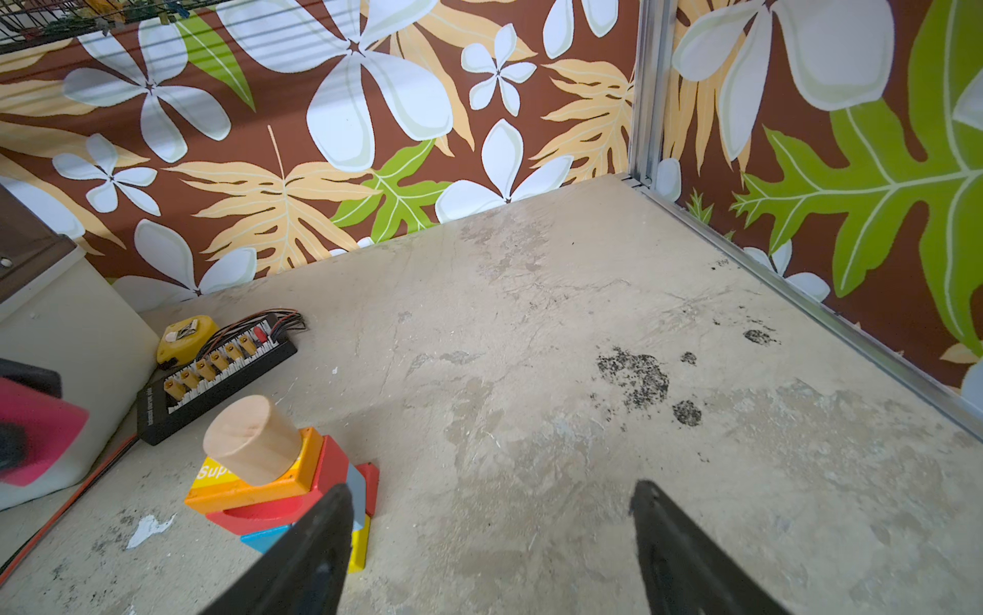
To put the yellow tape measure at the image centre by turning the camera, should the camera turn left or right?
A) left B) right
A
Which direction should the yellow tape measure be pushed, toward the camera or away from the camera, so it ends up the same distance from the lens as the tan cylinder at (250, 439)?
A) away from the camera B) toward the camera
B
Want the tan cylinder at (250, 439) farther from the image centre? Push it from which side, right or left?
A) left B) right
B
